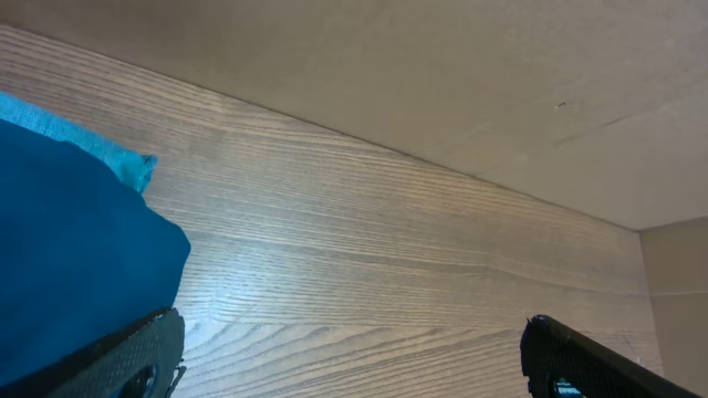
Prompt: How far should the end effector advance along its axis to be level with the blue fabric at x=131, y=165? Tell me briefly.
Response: Roughly 20.9 cm.

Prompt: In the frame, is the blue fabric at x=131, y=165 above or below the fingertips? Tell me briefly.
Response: The blue fabric at x=131, y=165 appears above the fingertips in the frame.

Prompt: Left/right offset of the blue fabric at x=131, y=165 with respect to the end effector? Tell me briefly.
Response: Should be 18.8 cm left.

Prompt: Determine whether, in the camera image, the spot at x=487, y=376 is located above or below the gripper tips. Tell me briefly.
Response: The spot at x=487, y=376 appears below the gripper tips in the camera image.

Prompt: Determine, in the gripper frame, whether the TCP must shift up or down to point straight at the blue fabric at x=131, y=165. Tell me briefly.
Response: Move down.

